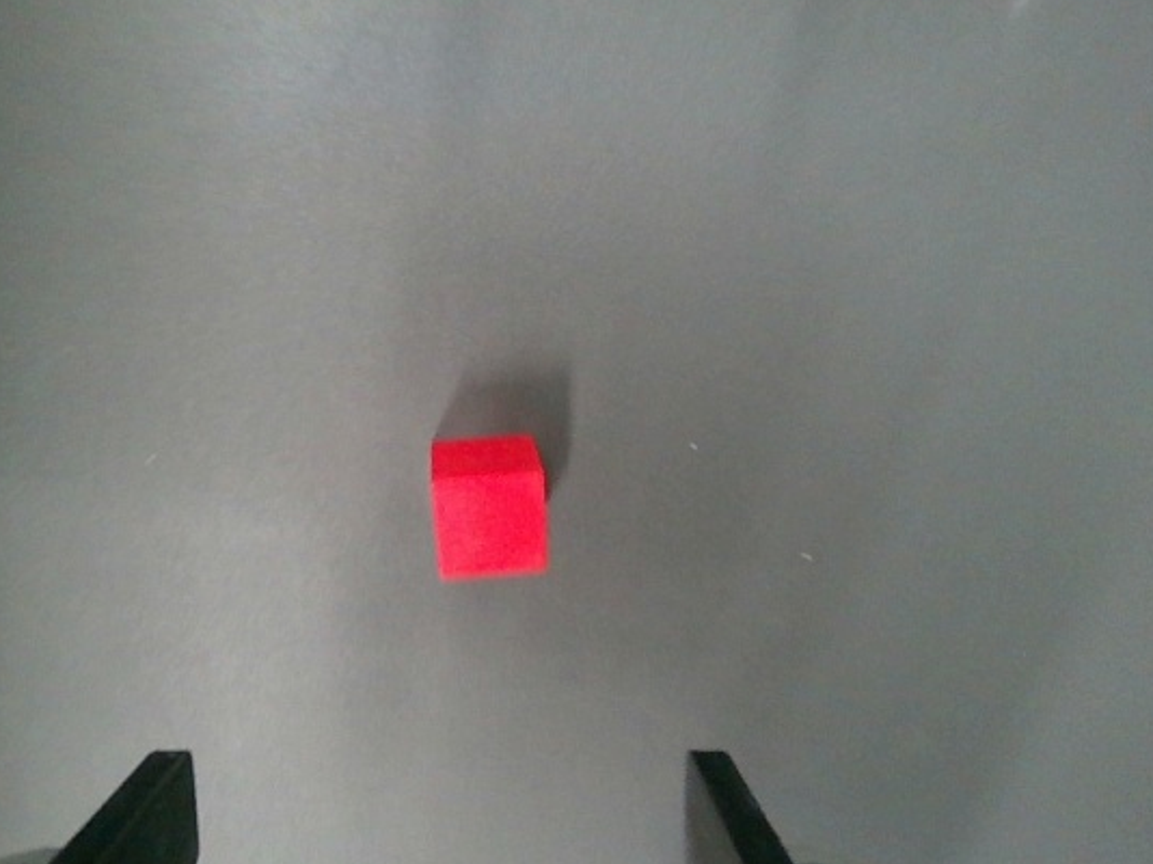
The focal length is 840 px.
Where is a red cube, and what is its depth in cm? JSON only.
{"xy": [489, 495], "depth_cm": 25.0}
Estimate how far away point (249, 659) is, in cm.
31.8
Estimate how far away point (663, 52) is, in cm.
24.3
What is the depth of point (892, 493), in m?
0.30
